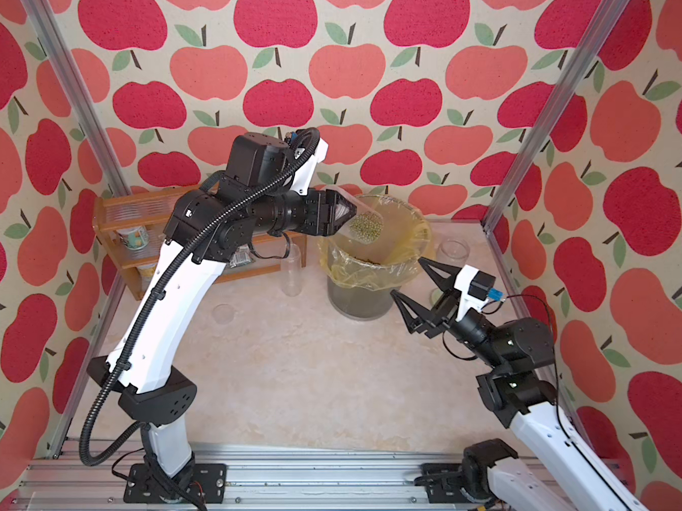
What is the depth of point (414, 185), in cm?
116.7
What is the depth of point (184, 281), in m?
0.413
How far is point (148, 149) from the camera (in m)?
1.069
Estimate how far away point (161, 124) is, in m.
1.011
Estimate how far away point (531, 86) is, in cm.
92.5
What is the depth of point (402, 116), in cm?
100.2
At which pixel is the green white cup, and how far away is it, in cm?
(136, 238), 92.8 cm
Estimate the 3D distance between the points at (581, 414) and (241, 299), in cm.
88.7
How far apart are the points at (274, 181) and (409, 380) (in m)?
0.697
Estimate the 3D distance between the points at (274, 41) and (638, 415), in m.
1.098
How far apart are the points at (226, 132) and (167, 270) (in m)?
0.708
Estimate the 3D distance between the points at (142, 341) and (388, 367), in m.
0.663
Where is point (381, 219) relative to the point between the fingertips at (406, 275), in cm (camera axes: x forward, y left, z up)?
1.1, 4.0, 9.9
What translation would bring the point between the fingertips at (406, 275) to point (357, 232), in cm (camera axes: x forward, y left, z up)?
2.2, 8.0, 7.7
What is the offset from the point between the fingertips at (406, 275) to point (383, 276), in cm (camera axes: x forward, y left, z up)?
14.0, 0.5, -0.9
